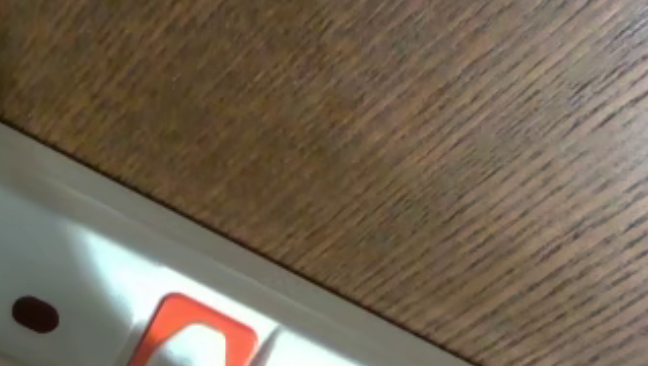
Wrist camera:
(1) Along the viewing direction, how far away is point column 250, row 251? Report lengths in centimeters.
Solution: 11.4cm
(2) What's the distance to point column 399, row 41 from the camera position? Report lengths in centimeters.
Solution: 10.2cm
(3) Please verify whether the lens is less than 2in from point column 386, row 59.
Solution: no
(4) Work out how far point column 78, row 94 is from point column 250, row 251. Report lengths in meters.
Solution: 0.039m
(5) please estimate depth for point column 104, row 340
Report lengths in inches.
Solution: 3.6in
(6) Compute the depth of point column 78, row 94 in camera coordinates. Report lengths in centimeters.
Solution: 10.1cm
